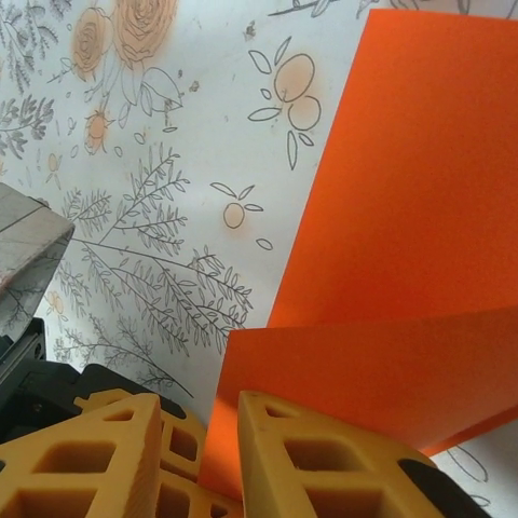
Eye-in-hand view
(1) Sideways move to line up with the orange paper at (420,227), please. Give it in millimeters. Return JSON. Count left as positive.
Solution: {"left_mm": -44}
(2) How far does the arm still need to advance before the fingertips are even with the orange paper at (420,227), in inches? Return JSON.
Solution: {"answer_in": 0.4}
